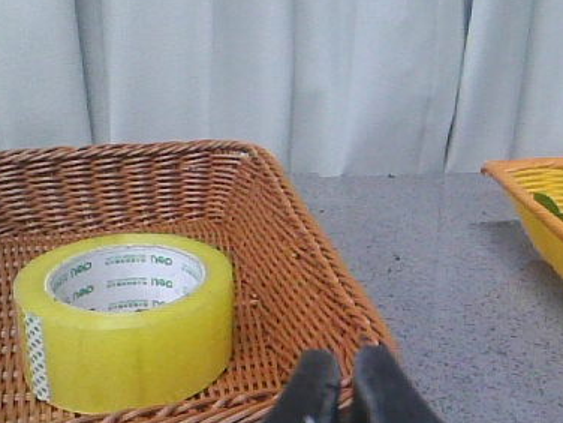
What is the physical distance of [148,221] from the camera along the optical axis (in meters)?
0.584

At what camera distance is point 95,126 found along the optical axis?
0.694 m

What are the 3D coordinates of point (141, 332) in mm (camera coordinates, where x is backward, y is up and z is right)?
(-351, -56, -65)

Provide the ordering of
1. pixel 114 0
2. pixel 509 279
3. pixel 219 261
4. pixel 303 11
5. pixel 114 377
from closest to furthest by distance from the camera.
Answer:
pixel 114 377 < pixel 219 261 < pixel 509 279 < pixel 114 0 < pixel 303 11

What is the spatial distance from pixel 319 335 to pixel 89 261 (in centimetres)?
13.7

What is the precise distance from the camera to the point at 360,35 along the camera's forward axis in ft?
2.229

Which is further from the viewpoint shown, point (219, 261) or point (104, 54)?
point (104, 54)

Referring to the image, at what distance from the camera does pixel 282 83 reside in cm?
70.0

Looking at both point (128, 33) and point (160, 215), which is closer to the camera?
point (160, 215)

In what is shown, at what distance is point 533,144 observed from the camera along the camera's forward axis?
786 millimetres

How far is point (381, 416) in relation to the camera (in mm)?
86

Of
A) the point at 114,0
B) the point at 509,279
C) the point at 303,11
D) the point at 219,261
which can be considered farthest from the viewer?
the point at 303,11

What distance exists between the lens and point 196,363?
372mm

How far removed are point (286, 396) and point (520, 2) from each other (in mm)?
684

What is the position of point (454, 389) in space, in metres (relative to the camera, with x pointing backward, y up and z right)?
(-0.418, -0.103, 0.100)

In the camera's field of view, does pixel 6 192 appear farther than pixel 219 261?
Yes

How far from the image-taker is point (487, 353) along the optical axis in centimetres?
45.2

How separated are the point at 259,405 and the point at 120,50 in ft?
1.452

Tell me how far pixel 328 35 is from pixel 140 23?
0.173 meters

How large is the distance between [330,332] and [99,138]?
39.2 cm

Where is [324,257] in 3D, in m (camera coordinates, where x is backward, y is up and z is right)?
(-0.419, -0.026, 0.024)

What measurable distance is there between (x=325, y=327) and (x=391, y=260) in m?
0.193

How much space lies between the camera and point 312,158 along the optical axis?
74.5cm
